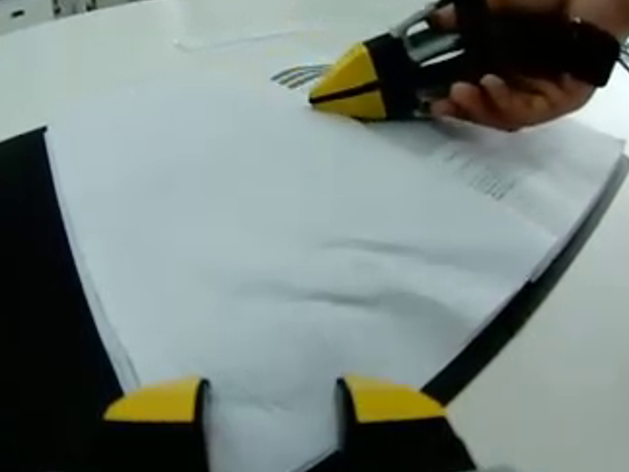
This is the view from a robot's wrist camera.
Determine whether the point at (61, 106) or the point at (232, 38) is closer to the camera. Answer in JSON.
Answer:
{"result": "point at (61, 106)"}
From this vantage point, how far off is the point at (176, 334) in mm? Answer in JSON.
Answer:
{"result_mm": 140}
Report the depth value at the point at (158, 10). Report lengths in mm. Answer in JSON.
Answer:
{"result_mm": 690}
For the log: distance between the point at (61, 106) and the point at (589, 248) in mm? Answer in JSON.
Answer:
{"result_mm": 416}
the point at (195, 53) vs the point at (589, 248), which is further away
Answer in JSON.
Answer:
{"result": "point at (195, 53)"}
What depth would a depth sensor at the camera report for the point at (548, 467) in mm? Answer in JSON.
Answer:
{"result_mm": 106}
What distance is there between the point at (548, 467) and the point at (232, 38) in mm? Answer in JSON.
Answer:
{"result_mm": 534}
